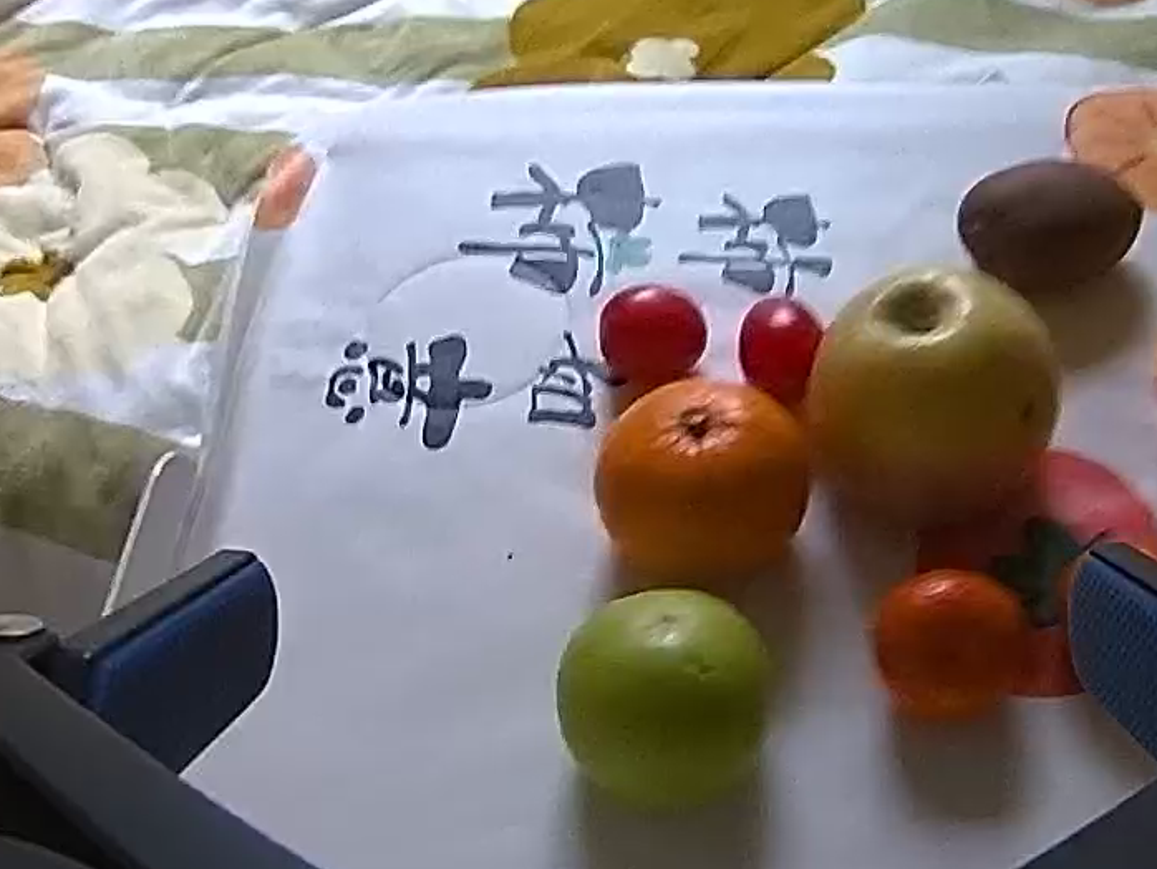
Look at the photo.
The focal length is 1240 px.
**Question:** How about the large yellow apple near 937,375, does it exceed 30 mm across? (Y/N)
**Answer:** Y

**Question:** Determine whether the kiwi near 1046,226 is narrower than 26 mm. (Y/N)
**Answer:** N

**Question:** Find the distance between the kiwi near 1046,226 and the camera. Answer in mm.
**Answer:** About 402 mm

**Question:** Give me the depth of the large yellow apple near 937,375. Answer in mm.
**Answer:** About 323 mm

